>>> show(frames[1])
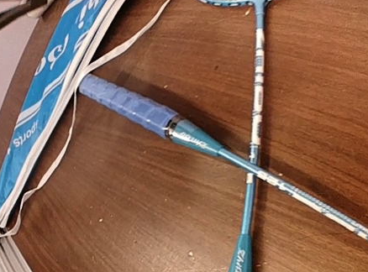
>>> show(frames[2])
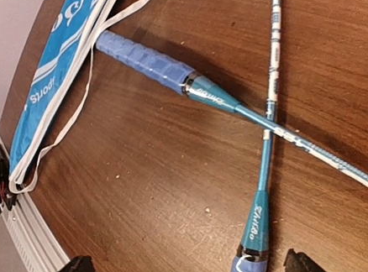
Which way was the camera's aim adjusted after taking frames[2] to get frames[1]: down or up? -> Up.
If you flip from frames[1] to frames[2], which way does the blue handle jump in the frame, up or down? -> Up.
